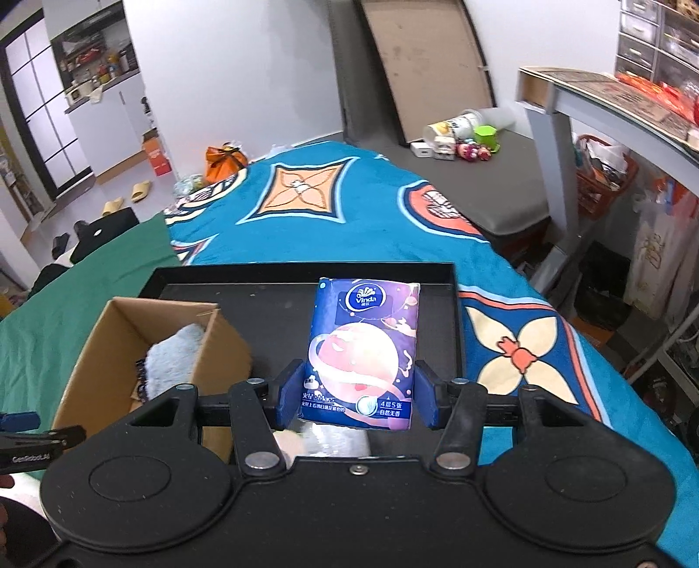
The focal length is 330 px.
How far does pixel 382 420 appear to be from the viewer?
0.117 meters

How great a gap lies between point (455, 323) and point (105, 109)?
280.5 centimetres

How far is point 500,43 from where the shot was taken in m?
0.620

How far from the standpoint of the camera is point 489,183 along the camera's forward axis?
0.557 m

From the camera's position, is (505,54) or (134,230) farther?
(505,54)

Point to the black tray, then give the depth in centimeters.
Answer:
[245, 272], 39.2 centimeters

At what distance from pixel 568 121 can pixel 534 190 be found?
26.9 cm

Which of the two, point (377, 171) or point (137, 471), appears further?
point (377, 171)

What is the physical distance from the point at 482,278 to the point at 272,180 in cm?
42.4

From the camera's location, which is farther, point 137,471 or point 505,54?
point 505,54

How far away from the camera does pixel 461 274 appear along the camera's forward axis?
1.199 ft

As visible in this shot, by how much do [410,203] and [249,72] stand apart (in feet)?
4.259

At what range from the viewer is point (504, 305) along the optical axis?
0.335 metres

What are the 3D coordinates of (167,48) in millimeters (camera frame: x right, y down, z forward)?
(-845, -1058, 955)

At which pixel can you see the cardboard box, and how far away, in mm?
(101, 344), 255 mm

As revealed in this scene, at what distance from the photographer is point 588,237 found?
2.064 ft

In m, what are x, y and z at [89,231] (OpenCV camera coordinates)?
(-1.164, -0.246, 1.036)

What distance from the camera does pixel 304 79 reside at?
1364 millimetres

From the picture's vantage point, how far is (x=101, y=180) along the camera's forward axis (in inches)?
78.32
